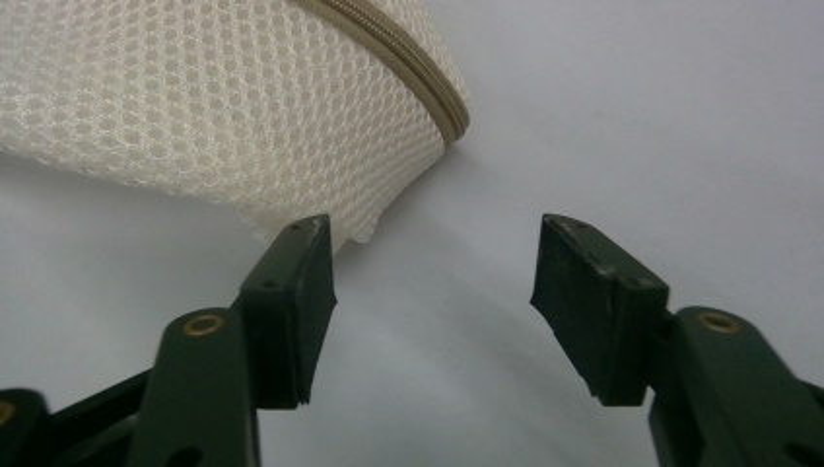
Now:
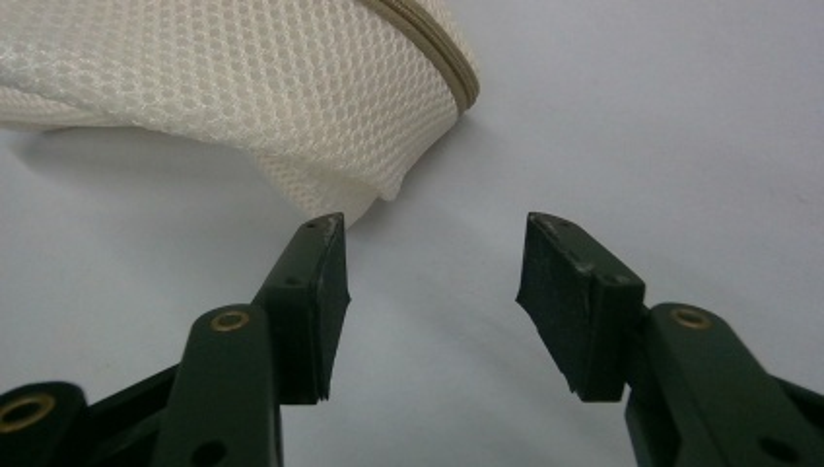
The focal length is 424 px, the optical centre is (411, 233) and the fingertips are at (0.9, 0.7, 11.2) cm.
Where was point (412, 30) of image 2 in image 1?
[391, 56]
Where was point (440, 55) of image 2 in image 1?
[423, 84]
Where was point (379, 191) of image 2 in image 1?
[347, 236]
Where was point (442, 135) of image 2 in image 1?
[426, 168]
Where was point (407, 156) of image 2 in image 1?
[382, 196]
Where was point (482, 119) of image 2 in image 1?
[474, 149]
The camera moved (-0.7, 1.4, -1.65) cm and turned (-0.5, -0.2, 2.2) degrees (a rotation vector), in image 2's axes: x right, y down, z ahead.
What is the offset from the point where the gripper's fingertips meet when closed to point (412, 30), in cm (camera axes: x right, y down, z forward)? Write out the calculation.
Match in image 1: (391, 56)
Lens distortion: small
With the camera's turn undone = (391, 56) rotated by (0.5, 0.2, -2.2) degrees = (386, 53)
Disparity in x = 386 - 412 = -26 px
Pixels from centre = 386 - 411 = -25 px
Depth = (focal length · move right - pixels from centre · move ahead) / disparity = (424 · (-0.7) - (-25) · (-1.65)) / (-26) = (-296.8 - 41.25) / (-26) = -338.05 / (-26) = 13.0 cm
Right of the camera = (x - centre x) · depth / focal length = (412 - 411) · 13.0 / 424 = 0.0 cm
Down from the camera = (y - centre y) · depth / focal length = (30 - 233) · 13.0 / 424 = -6.2 cm
Offset = (right, down, depth) - fingertips = (0.0, -6.2, 13.0) - (0.9, 0.7, 11.2) = (-0.9, -6.9, 1.8) cm
Would closing now pinch that exact spot? no
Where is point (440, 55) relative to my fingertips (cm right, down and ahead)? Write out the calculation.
Match in image 1: (423, 84)
Lens distortion: small
With the camera's turn undone = (423, 84) rotated by (0.5, 0.2, -2.2) degrees = (419, 79)
Disparity in y = 79 - 55 = 24 px
Pixels from centre = 79 - 233 = -154 px
Depth = (focal length · move down - pixels from centre · move ahead) / disparity = (424 · 1.4 - (-154) · (-1.65)) / 24 = (593.6 - 254.1) / 24 = 339.5 / 24 = 14.1 cm
Right of the camera = (x - centre x) · depth / focal length = (440 - 411) · 14.1 / 424 = 1.0 cm
Down from the camera = (y - centre y) · depth / focal length = (55 - 233) · 14.1 / 424 = -5.9 cm
Offset = (right, down, depth) - fingertips = (1.0, -5.9, 14.1) - (0.9, 0.7, 11.2) = (0.1, -6.6, 2.9) cm
Would closing now pinch that exact spot? no
